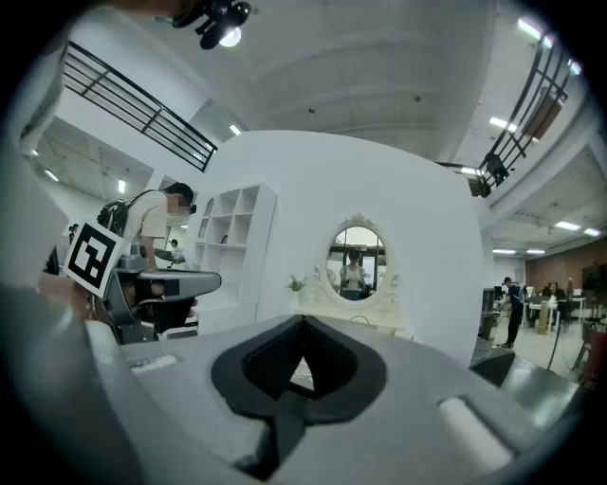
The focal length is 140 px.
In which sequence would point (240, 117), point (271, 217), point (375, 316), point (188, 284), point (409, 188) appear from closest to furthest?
point (188, 284)
point (375, 316)
point (409, 188)
point (271, 217)
point (240, 117)

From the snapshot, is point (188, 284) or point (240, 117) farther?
point (240, 117)

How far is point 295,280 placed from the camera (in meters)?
1.12

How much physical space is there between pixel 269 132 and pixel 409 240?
277.4 centimetres

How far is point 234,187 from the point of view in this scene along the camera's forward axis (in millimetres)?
2046

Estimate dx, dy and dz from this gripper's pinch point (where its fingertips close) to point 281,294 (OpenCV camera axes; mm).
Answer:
(-208, 413, 1136)

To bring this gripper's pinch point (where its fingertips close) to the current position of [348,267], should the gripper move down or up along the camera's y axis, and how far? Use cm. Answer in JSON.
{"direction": "down", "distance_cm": 14.7}

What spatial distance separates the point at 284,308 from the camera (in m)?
1.20

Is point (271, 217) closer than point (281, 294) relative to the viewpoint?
No

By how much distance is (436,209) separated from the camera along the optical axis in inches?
35.45

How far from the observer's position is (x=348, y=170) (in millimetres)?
1305

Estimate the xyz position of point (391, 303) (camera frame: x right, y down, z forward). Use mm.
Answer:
(598, 425, 866)

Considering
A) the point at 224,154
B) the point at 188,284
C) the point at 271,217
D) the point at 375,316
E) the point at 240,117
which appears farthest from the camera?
the point at 240,117

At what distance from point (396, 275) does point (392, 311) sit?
0.835 ft

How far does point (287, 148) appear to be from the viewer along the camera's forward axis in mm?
1807

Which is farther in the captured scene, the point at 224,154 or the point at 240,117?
the point at 240,117

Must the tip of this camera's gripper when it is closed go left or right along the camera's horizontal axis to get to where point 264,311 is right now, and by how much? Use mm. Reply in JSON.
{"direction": "left", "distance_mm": 384}

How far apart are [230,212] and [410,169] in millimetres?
2131

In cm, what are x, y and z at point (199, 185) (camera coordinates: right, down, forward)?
(-248.9, -135.8, 281.0)

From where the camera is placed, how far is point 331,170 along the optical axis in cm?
138.8

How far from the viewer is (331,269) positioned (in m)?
1.14

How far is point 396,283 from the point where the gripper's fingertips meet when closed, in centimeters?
104.1

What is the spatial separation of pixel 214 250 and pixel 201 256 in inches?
7.86

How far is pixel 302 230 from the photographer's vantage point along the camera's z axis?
1320mm

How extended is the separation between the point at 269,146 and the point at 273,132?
439 mm

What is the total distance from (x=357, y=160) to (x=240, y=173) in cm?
181.0

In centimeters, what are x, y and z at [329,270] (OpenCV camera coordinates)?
(19.9, 22.7, 114.3)
